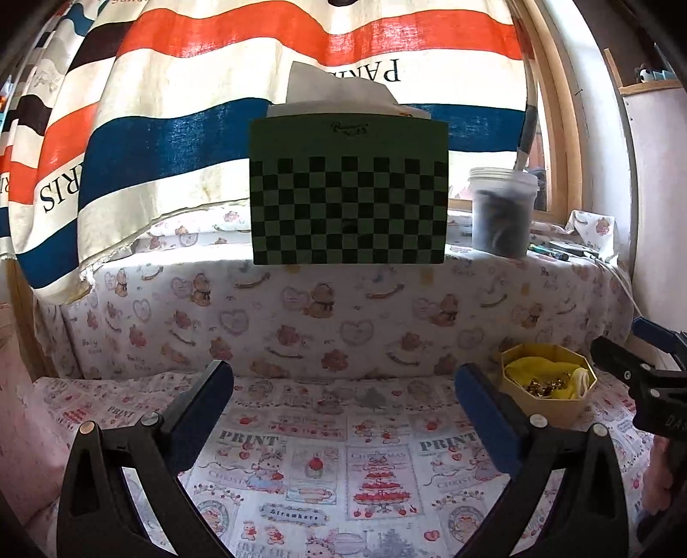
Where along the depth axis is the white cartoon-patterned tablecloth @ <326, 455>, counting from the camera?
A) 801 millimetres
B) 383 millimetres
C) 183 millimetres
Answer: C
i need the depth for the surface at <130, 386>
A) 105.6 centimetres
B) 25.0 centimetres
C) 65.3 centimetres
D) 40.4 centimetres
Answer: B
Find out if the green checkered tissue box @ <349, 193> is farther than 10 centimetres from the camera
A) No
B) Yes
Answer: B
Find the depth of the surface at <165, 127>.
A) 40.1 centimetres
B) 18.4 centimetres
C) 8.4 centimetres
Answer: B
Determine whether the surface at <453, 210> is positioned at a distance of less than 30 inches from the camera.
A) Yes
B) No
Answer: A
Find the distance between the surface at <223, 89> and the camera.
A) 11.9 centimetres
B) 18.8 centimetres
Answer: B
